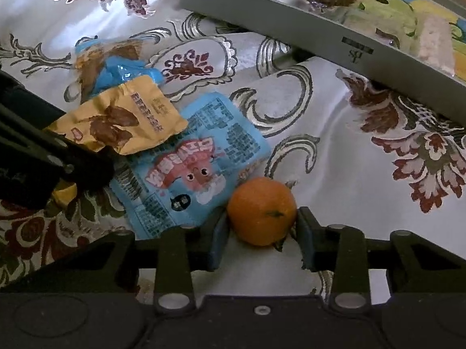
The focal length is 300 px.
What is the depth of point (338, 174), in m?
0.183
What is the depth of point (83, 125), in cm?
15.7
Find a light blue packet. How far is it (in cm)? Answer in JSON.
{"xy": [168, 185], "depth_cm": 15.7}
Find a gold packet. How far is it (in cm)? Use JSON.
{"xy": [130, 118], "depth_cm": 17.0}
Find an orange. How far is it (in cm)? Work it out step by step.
Position in the image: (262, 208)
Endpoints: (232, 226), (293, 196)
Size in the image = √((293 - 232)² + (226 - 196)²) = 68 px
Actual size ≈ 3.2 cm
Distance from the camera = focal length · actual size / size in the image = 300 · 3.2 / 68 = 14.1 cm
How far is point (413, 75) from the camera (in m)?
0.194
